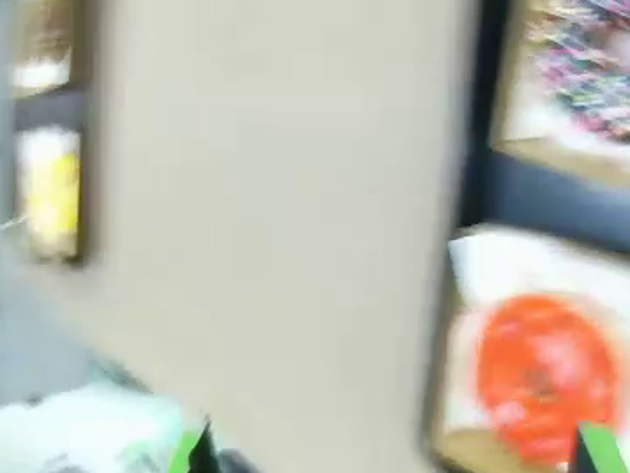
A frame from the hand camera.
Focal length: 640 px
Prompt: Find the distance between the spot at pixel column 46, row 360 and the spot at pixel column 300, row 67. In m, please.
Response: Roughly 3.260 metres

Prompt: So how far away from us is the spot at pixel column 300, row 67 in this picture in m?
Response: Roughly 0.458 metres

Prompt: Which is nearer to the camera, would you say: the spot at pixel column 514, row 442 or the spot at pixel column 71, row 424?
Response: The spot at pixel column 514, row 442

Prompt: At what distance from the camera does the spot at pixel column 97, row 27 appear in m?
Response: Roughly 0.680 metres

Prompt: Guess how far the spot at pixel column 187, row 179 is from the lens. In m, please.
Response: Roughly 0.579 metres

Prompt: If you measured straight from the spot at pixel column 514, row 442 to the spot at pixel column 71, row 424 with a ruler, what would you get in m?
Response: Roughly 0.745 metres

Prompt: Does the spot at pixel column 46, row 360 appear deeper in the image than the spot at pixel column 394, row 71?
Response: Yes

